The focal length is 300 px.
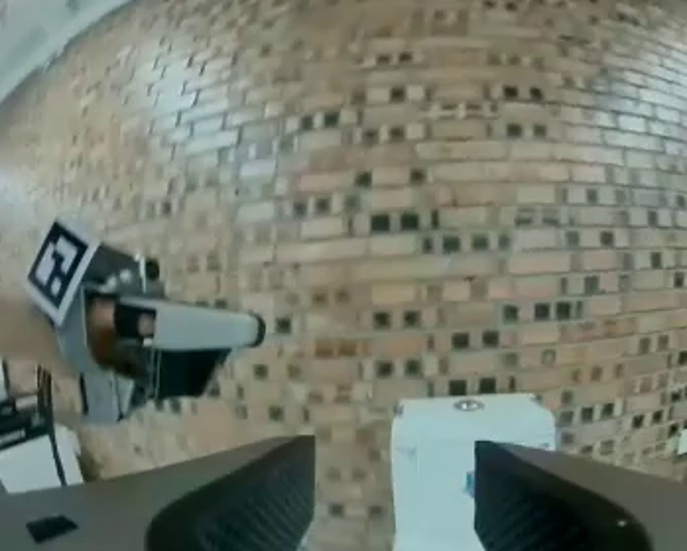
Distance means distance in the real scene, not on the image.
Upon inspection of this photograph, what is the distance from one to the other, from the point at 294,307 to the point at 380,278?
0.241m

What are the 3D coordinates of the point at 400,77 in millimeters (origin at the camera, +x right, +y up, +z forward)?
(146, 567, 754)

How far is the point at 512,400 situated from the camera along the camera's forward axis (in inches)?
23.09

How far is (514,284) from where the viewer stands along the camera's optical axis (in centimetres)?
66.5

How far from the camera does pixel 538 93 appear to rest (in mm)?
668

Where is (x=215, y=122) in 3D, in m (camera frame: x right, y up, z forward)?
(-0.410, 0.478, 0.871)

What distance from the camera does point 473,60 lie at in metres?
0.712

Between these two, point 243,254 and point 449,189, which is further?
point 243,254

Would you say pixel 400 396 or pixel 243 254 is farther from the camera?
pixel 243 254

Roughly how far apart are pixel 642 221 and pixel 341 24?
1.096 m

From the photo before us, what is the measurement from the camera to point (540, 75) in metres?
0.667

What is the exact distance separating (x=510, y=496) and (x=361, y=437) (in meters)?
0.771

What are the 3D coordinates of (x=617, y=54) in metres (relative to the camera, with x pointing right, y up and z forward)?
(0.866, 0.773, 0.607)

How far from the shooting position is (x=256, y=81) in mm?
850

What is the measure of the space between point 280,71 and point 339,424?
1.050m

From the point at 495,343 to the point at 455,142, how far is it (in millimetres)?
538

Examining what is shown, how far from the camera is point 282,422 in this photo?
77.9 centimetres

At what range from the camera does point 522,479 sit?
0.055 metres

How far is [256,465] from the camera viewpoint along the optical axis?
0.063m

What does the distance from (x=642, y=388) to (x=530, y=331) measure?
1.424 ft
